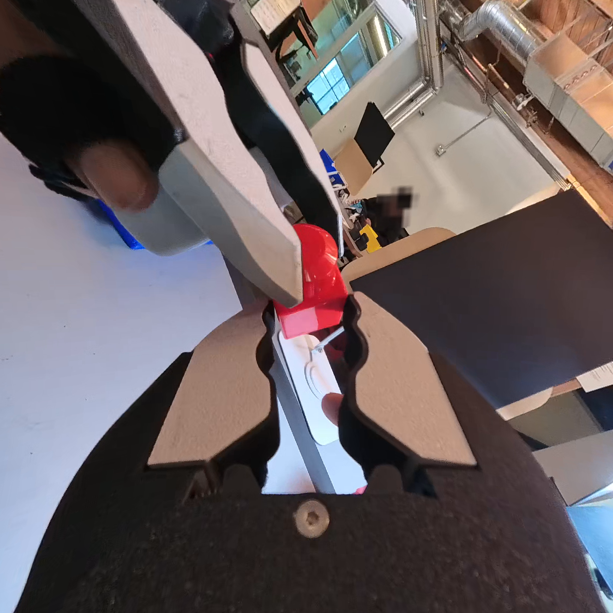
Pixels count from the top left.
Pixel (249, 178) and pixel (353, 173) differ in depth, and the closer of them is pixel (249, 178).
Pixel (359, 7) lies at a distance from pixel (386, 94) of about 1.52 m.
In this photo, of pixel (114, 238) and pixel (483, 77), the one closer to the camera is pixel (114, 238).
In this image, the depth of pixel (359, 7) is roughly 4.89 m.
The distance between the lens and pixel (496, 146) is 4.17 m.
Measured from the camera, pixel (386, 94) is 4.79 m away.
